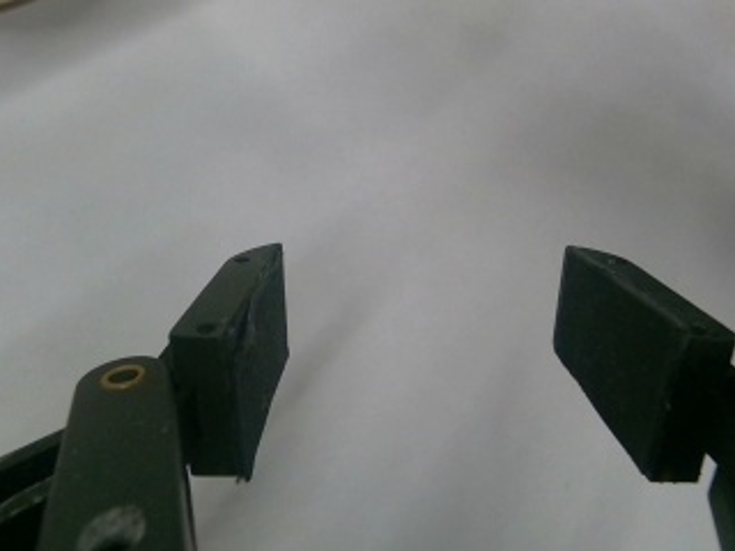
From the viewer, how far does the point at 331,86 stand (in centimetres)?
20.1

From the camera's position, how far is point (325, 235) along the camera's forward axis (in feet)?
0.562

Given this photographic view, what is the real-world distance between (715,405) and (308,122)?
0.159m

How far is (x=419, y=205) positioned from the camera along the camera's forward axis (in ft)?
0.620

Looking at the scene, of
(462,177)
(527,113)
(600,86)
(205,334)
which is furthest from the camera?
(600,86)

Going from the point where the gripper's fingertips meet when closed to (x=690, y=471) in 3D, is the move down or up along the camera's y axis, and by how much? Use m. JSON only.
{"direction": "down", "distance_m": 0.028}

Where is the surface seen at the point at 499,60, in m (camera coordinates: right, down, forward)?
(0.064, -0.105, 0.241)

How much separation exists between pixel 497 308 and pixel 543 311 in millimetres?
20

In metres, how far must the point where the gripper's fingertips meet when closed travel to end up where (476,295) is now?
0.074

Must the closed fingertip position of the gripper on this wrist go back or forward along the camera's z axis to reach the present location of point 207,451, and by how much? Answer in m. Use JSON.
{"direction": "back", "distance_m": 0.037}

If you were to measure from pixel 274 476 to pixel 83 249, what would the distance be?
0.085m

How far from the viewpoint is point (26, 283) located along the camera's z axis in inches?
5.39

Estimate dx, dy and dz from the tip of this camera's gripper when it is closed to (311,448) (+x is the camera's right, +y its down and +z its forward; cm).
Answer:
(-2.7, 4.7, 3.0)

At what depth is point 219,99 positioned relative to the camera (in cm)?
18.2

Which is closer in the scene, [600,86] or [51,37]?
[51,37]

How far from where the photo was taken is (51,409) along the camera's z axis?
12.6cm

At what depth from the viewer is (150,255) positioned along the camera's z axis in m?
0.150

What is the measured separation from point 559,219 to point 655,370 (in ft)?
0.472

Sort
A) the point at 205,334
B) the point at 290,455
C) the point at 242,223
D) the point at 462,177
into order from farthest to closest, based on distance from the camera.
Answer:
the point at 462,177 > the point at 242,223 > the point at 290,455 > the point at 205,334

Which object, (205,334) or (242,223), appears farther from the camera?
(242,223)

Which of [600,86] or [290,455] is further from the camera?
[600,86]

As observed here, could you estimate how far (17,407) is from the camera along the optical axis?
0.125 meters

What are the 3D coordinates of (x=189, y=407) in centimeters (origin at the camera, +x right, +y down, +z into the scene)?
(-2.5, 1.9, 7.1)

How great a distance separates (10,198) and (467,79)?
7.26 inches

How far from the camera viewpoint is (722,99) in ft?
0.947

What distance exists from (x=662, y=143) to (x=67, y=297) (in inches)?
10.73

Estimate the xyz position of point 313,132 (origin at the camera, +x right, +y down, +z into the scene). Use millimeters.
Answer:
(-20, -54, 188)
